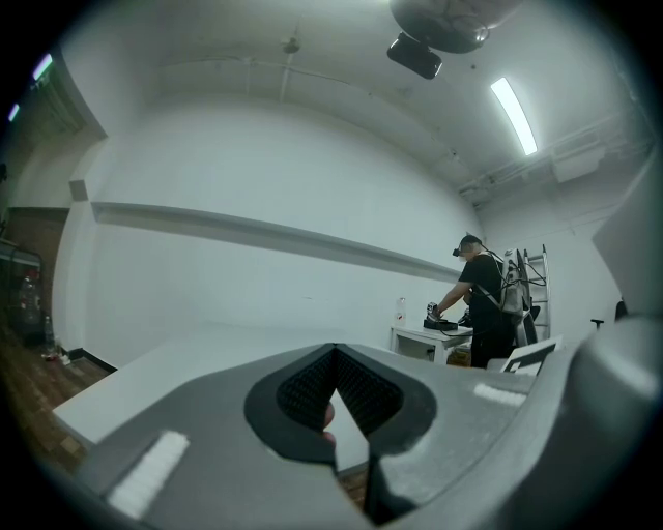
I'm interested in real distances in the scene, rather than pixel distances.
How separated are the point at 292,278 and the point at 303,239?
326 millimetres

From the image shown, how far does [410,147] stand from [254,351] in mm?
2695

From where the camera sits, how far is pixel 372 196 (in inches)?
55.26

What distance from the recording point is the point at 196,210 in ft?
2.75

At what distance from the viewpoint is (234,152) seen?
976 mm

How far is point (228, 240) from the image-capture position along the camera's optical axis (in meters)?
1.02

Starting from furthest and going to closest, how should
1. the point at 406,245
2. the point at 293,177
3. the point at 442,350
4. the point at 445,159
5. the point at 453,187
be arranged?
1. the point at 453,187
2. the point at 445,159
3. the point at 406,245
4. the point at 293,177
5. the point at 442,350

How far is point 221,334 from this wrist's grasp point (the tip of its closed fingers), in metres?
0.91

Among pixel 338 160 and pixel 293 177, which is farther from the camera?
pixel 338 160

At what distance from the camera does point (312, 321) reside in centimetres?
116.4

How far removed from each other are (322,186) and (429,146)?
1.75 meters

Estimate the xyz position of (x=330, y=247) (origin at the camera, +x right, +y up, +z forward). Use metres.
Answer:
(-0.018, 0.144, 1.311)

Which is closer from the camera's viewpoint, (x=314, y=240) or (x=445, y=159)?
(x=314, y=240)

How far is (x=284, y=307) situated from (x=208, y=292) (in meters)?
0.56

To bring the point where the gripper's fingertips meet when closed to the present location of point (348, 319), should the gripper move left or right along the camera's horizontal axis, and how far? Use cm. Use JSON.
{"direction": "right", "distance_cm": 12.3}

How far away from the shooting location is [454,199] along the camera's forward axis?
212.7cm

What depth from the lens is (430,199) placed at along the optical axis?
1800mm

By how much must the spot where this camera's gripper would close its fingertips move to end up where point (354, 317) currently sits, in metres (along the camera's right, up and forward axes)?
(0.179, -0.399, 1.186)

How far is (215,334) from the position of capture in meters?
0.68

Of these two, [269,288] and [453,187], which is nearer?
[269,288]

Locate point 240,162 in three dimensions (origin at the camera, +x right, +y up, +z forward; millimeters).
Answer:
(-724, 810, 990)

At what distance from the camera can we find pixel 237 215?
0.94 m

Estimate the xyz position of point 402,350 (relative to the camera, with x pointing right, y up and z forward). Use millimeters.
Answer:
(698, -865, 1382)

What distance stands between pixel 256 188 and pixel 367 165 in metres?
1.13

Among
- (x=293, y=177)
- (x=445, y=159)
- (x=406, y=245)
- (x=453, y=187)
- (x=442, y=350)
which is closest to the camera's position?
(x=442, y=350)

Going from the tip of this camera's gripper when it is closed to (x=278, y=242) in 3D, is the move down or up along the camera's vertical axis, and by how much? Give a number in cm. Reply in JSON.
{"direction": "up", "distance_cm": 22.4}

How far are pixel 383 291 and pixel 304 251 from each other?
0.83 metres
